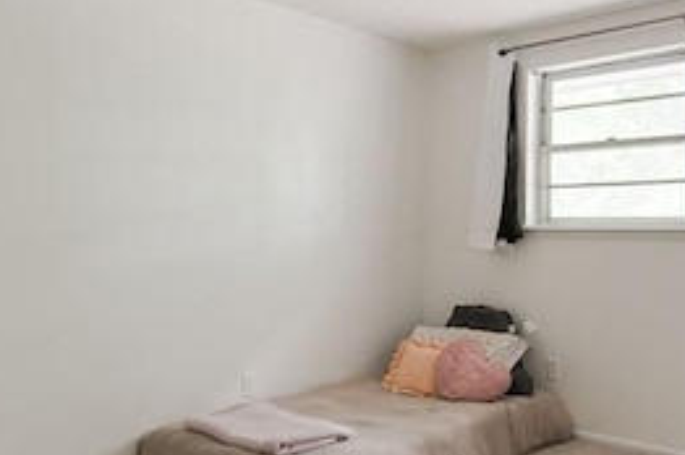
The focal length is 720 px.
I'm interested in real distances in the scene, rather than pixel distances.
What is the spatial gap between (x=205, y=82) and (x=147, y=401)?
1.61 meters

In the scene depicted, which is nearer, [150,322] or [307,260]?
[150,322]

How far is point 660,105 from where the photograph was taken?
392 cm

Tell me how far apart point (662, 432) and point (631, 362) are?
402 millimetres

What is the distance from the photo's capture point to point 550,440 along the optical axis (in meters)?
3.96

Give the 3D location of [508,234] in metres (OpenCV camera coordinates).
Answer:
(1.04, 0.04, 4.38)

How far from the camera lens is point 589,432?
4058 mm

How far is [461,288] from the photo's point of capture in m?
4.77

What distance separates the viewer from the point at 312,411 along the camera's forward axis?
3762 mm

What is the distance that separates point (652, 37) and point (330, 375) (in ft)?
8.79

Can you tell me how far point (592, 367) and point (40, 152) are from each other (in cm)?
306

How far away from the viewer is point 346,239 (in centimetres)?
451

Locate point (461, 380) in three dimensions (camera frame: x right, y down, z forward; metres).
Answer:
(0.67, 0.84, 3.91)

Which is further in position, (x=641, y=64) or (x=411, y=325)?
(x=411, y=325)

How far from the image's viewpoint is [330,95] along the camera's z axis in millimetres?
4397

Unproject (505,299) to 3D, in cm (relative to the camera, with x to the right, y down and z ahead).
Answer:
(105, 46, 450)

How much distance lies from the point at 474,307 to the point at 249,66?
198cm

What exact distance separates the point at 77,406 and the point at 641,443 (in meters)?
2.89

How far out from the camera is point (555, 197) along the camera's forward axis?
4456 millimetres

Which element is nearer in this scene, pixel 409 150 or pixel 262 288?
pixel 262 288

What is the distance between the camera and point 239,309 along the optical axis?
394 cm
